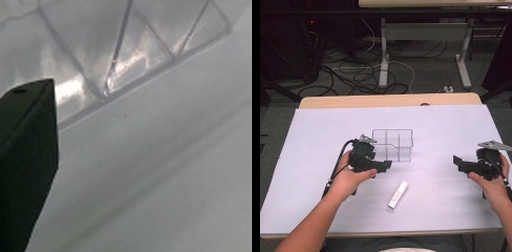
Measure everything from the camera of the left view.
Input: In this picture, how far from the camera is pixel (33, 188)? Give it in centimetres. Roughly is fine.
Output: 9 centimetres
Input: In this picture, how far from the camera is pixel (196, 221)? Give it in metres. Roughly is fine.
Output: 0.16 metres
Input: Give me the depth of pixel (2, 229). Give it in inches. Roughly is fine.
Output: 3 inches
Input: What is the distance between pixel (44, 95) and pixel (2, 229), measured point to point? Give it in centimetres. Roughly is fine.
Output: 3 centimetres
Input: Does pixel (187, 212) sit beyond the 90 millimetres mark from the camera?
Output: yep
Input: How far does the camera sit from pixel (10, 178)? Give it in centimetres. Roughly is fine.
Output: 8 centimetres
